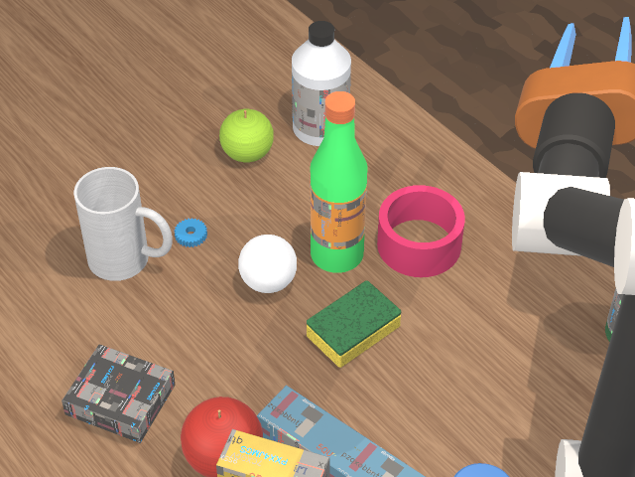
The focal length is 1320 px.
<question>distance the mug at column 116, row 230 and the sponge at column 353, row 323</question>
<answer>about 0.27 m</answer>
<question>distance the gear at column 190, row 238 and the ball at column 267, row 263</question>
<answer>about 0.13 m</answer>
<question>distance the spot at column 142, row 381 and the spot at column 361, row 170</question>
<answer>about 0.31 m</answer>
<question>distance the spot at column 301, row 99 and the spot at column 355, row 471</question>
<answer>about 0.49 m</answer>
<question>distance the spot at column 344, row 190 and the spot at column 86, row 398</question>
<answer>about 0.34 m</answer>
